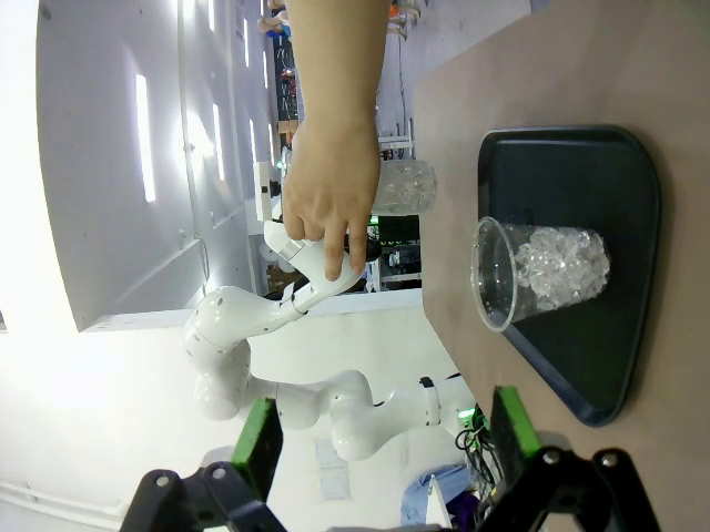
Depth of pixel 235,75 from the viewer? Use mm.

5230 mm

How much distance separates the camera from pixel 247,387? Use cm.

85.0 cm

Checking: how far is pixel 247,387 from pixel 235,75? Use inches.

224.2 in

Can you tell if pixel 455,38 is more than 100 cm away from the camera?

yes

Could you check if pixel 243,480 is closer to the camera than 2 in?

no

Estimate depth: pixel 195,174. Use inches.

148.1 in

